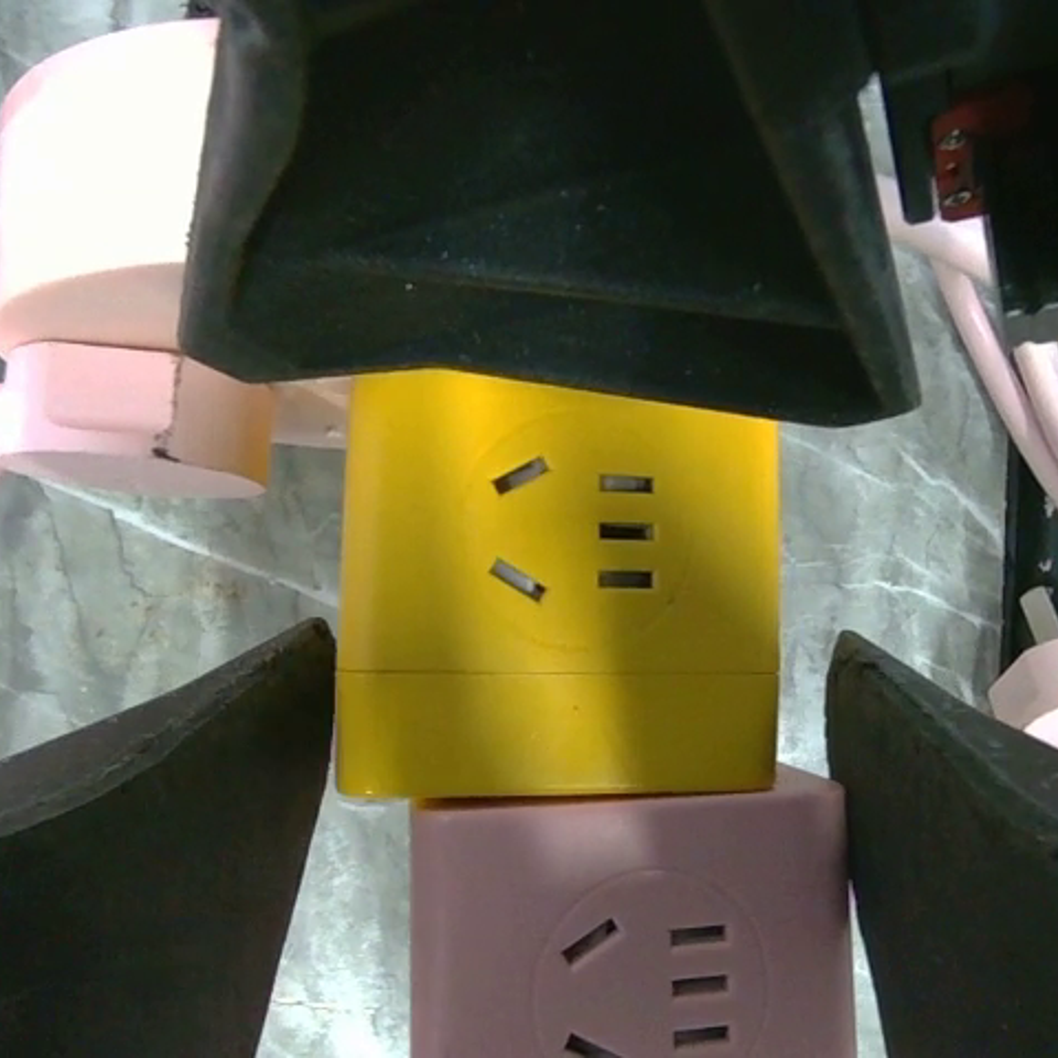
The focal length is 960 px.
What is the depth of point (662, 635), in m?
0.121
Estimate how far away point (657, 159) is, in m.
0.070
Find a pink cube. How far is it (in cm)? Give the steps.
Position in the image: (629, 920)
Edge pixels: (413, 912), (847, 912)
Apparent size = 847 - 413 = 434 px
Actual size ≈ 5.5 cm
Depth = focal length * actual size / apparent size = 960 * 5.5 / 434 = 12.2 cm
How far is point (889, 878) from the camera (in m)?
0.109
